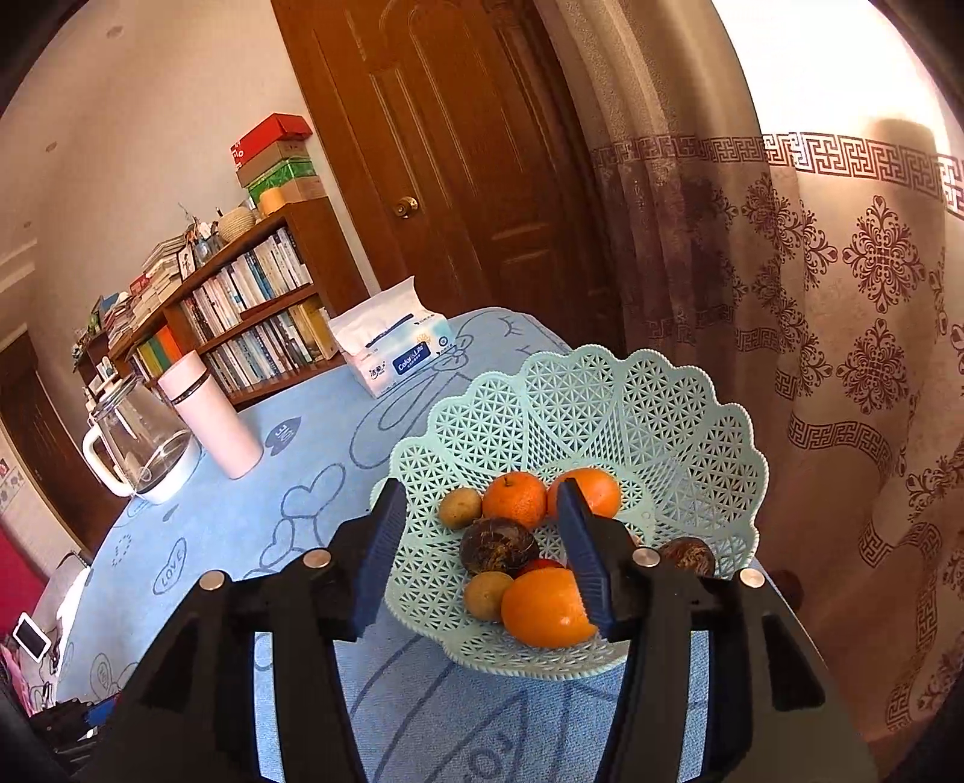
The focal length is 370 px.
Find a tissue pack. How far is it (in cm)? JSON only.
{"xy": [386, 338], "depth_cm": 43.4}
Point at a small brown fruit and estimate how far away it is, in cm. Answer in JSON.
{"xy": [460, 506], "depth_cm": 21.1}
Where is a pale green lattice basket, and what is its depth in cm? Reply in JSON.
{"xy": [647, 420], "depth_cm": 22.6}
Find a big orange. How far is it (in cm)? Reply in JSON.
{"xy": [543, 612], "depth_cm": 12.6}
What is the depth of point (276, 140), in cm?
80.7
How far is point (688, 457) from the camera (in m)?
0.192
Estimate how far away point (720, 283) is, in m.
0.635
